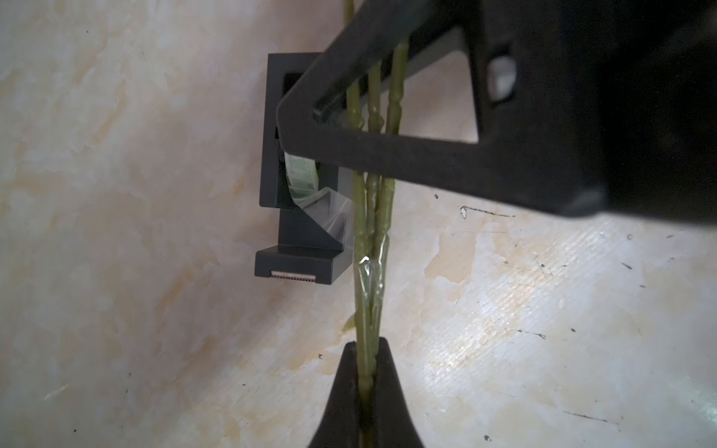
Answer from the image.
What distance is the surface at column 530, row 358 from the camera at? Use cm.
Depth: 16.6 cm.
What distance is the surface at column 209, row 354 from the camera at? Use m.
0.201 m, roughly.
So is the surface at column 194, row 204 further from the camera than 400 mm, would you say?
nope
